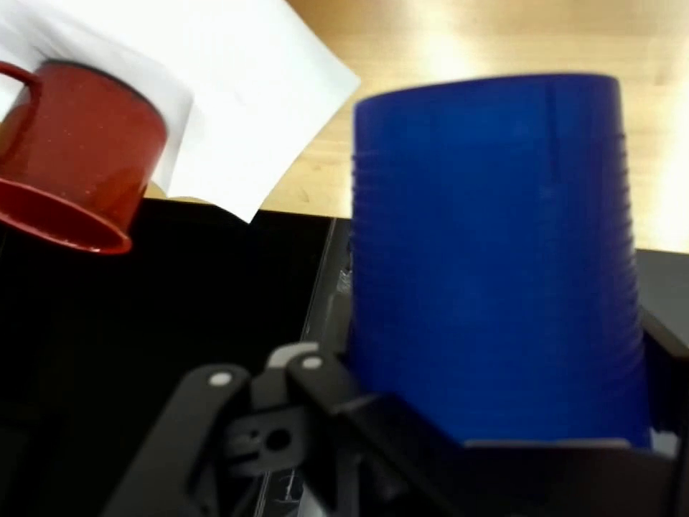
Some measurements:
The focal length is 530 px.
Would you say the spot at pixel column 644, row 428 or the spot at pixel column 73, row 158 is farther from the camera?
the spot at pixel column 73, row 158

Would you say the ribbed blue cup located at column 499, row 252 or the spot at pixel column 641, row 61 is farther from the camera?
the spot at pixel column 641, row 61

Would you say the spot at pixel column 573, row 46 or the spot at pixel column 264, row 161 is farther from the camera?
the spot at pixel column 264, row 161

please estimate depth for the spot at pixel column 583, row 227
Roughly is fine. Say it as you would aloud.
one hundred five millimetres

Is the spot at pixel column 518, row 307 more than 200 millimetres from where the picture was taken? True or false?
false

